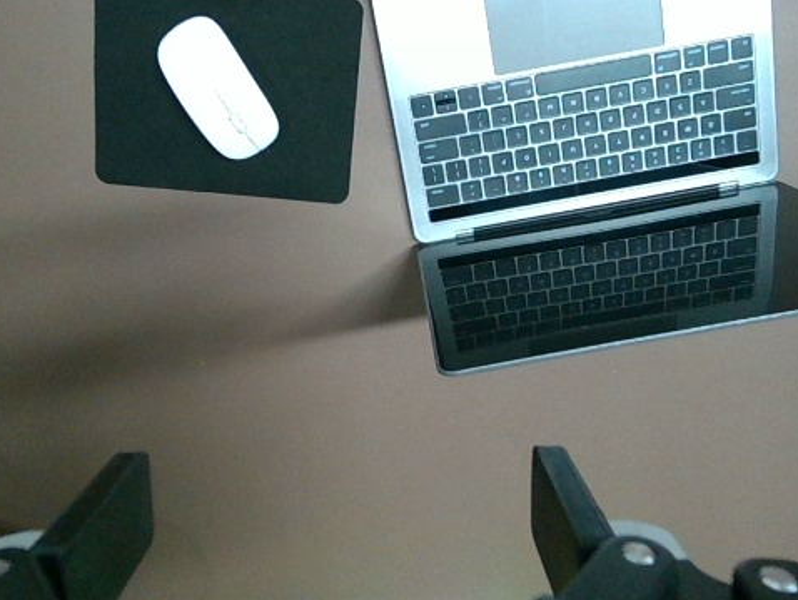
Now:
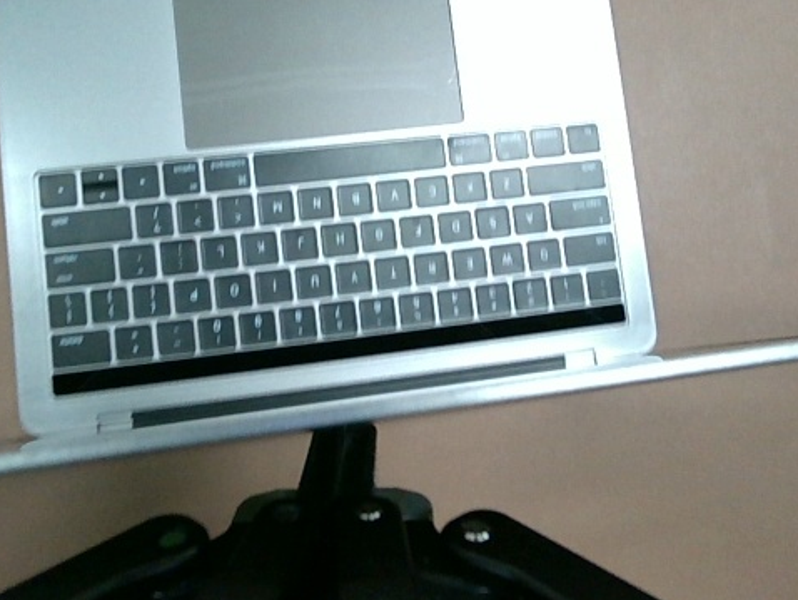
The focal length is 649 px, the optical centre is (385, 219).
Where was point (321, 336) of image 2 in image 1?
[576, 181]
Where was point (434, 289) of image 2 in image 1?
[643, 150]
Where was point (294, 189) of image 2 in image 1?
[560, 95]
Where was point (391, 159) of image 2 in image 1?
[618, 71]
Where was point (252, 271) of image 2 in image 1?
[536, 146]
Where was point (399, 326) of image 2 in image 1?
[622, 172]
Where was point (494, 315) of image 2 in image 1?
[678, 162]
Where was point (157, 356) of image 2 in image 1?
[485, 197]
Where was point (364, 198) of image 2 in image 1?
[602, 97]
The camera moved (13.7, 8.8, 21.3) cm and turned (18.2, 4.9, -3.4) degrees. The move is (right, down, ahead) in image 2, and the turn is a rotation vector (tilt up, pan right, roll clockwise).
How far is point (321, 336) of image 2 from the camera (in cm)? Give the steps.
In image 1: (576, 181)
Lens distortion: small
With the camera's turn undone = (576, 181) rotated by (-18.2, -4.9, 3.4) degrees = (518, 400)
Shift in x = 518 - 321 = 197 px
Pixels from centre = 518 - 385 = 133 px
Depth = (focal length · move right - pixels from centre · move ahead) / shift = (649 · 13.7 - 133 · 21.3) / 197 = (8891.3 - 2832.9) / 197 = 6058.4 / 197 = 30.8 cm
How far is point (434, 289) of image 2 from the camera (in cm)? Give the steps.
In image 1: (643, 150)
Lens distortion: small
With the camera's turn undone = (643, 150) rotated by (-18.2, -4.9, 3.4) degrees = (582, 371)
Shift in x = 582 - 434 = 148 px
Pixels from centre = 582 - 385 = 197 px
Depth = (focal length · move right - pixels from centre · move ahead) / shift = (649 · 13.7 - 197 · 21.3) / 148 = (8891.3 - 4196.1) / 148 = 4695.2 / 148 = 31.7 cm
